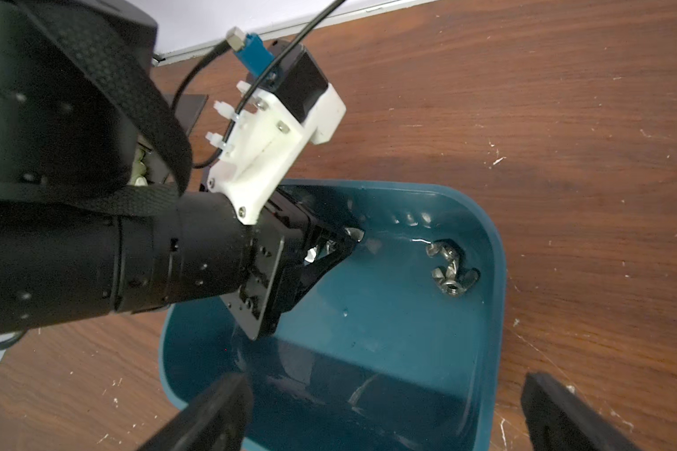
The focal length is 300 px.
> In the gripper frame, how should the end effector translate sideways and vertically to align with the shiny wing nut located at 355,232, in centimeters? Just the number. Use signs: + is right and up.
[-1.6, -3.9]
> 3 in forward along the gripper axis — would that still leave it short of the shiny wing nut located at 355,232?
yep
